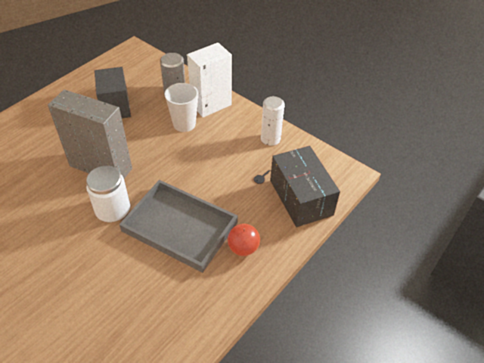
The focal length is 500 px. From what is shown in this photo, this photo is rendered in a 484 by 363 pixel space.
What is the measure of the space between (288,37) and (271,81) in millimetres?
480

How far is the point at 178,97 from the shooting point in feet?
4.532

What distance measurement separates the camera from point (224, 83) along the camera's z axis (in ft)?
4.569

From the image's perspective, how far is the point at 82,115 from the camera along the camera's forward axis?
112.1cm

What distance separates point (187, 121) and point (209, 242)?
37.3 centimetres

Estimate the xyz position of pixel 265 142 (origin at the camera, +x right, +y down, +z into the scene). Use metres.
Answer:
(0.062, -0.105, 1.357)

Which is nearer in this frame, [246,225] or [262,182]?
[246,225]

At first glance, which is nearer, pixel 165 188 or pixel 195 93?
pixel 165 188

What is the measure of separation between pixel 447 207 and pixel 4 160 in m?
1.955

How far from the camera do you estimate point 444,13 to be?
11.619 ft

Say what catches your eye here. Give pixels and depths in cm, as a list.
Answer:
- jar [107, 193]: 111.2 cm
- box [304, 186]: 115.0 cm

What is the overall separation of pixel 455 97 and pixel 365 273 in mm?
1385

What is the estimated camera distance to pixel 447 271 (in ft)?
6.828

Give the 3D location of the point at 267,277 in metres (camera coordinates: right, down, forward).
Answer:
(0.056, 0.210, 1.102)

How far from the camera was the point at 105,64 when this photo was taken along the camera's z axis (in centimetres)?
158.3

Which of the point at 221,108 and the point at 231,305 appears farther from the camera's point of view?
the point at 221,108

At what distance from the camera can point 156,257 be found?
1129 mm

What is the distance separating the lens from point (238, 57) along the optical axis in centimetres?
315.6
